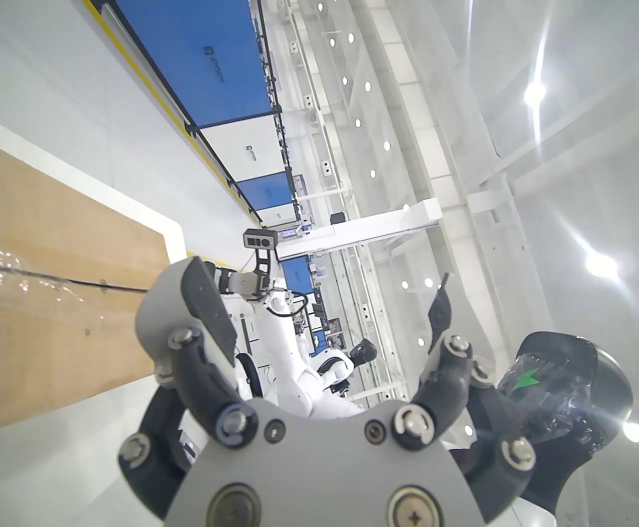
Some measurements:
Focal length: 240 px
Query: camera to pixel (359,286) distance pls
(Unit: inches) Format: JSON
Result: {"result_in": 308.2}
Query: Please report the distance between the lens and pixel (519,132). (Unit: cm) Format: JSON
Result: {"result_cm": 421.8}
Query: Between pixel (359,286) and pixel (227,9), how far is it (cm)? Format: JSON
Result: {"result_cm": 694.1}
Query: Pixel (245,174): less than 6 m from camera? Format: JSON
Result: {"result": true}
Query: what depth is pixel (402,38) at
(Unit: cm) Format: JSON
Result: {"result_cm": 582.4}
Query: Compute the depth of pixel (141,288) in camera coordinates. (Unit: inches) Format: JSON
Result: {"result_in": 13.5}
